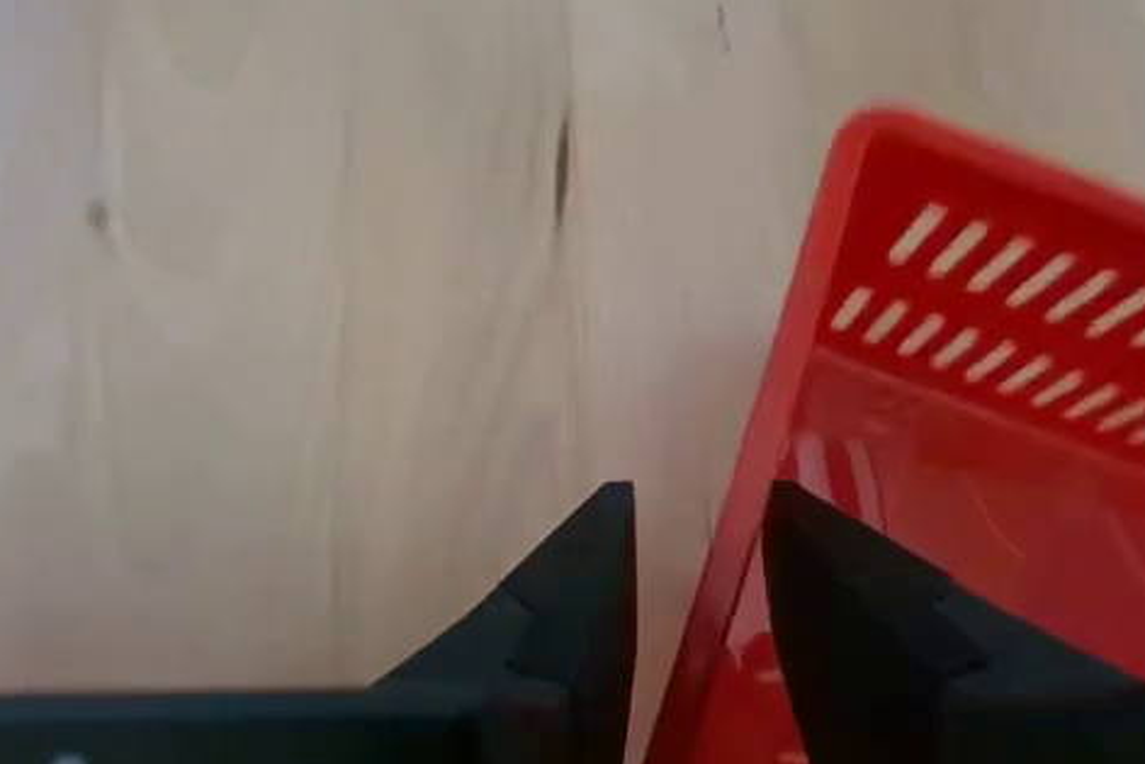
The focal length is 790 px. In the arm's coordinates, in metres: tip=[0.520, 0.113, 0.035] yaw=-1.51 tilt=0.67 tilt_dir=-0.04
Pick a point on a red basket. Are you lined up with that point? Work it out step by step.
Red basket: at (1092, 395)
Where the gripper would land if lowered straight down: (671, 559)
Offset right in the picture ~ 0.079 m
Offset up in the picture ~ 0.029 m
Picture right, in the arm's axes = (cos(yaw), sin(yaw)) = (cos(-1.51), sin(-1.51)) = (0.061, -0.998)
Picture up, in the arm's axes = (-sin(yaw), cos(yaw)) = (0.998, 0.061)
Move = offset right * picture right + offset up * picture up = 0.079 * (0.061, -0.998) + 0.029 * (0.998, 0.061) = (0.034, -0.077) m
New position = tip + move = (0.520, 0.113) + (0.034, -0.077) = (0.554, 0.036) m
Distance to move = sqrt(0.034**2 + (-0.077)**2) = 0.084 m
Lined up (within 0.02 m)? 0.084 >= 0.02, so no
